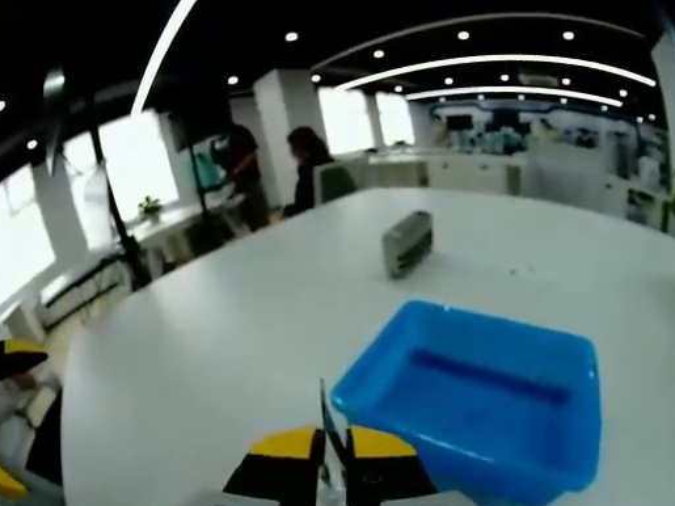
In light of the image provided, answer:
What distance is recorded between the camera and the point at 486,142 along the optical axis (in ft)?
14.936

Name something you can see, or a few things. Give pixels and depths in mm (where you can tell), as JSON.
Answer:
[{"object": "tweezers", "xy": [327, 433]}, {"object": "small grey block", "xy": [405, 240], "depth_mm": 375}, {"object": "container", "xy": [431, 446], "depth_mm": 117}]

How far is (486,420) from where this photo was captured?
157mm

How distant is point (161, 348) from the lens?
0.316 meters

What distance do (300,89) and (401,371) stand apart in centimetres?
442.8

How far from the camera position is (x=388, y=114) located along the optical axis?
579.8 centimetres

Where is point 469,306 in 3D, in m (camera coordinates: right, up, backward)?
(0.156, -0.058, -0.296)

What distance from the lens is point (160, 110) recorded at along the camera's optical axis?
3.258 meters

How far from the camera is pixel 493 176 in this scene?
211.9 centimetres

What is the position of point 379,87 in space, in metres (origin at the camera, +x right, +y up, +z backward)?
(0.962, 3.839, -5.513)

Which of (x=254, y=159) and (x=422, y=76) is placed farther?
(x=422, y=76)

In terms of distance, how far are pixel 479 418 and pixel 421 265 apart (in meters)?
0.275

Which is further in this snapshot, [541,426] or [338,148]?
[338,148]

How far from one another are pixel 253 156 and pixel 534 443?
263.6cm

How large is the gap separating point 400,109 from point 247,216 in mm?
5230

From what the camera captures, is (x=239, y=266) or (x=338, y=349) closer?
(x=338, y=349)

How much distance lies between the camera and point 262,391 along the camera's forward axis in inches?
8.97

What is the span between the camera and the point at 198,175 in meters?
1.604
